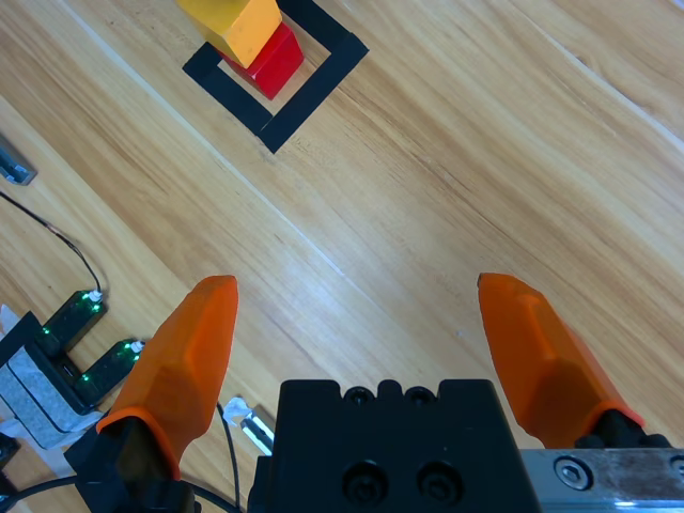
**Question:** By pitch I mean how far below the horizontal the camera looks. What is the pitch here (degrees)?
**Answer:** 82 degrees

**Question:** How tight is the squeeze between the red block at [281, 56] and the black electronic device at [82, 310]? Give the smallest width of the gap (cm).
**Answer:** 19.3 cm

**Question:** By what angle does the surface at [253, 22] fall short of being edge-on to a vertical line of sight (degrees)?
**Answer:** 1 degree

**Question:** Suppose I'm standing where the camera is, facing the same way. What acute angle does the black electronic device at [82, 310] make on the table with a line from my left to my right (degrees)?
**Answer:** 43 degrees

